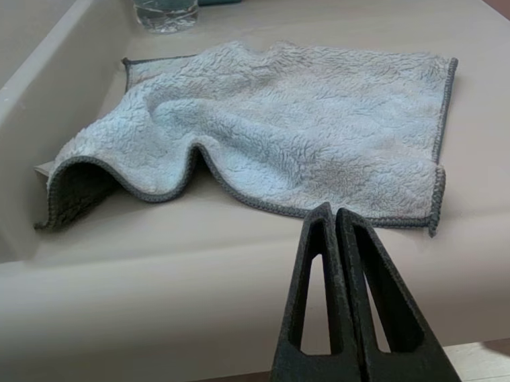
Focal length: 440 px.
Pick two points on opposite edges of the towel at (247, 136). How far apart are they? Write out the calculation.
Physical span: about 21.4 cm
Opposite edges: (77, 134), (441, 140)
Apparent span = sqrt((441 - 77)^2 + (140 - 134)^2) = 364 px
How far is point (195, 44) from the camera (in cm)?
41.0
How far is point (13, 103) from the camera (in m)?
0.230
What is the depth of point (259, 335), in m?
0.215
